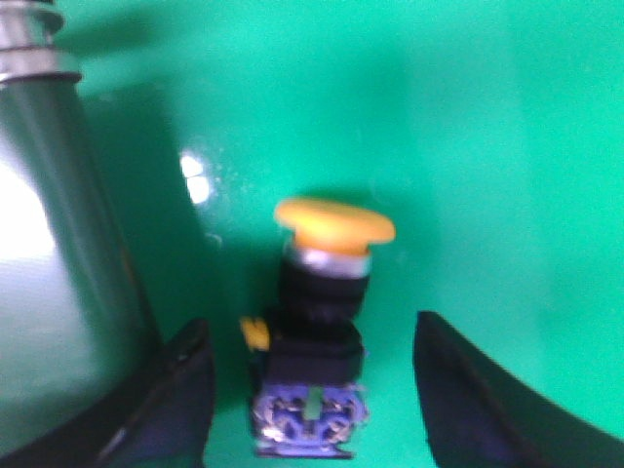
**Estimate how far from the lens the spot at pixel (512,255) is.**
The distance between the lens and the spot at pixel (512,255) is 0.159 meters.

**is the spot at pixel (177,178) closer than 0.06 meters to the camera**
no

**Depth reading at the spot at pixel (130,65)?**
The spot at pixel (130,65) sits 0.131 meters from the camera.

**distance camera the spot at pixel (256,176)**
In this image, the depth of the spot at pixel (256,176) is roughly 0.142 meters.

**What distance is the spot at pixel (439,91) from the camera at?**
Relative to the camera, the spot at pixel (439,91) sits at a depth of 0.147 meters.

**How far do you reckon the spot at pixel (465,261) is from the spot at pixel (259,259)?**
Straight-line distance, the spot at pixel (465,261) to the spot at pixel (259,259): 0.067 meters.

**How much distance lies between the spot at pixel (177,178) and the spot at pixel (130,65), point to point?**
The direct distance between the spot at pixel (177,178) and the spot at pixel (130,65) works out to 0.033 meters.

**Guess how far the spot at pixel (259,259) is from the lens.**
The distance between the lens and the spot at pixel (259,259) is 0.146 meters.

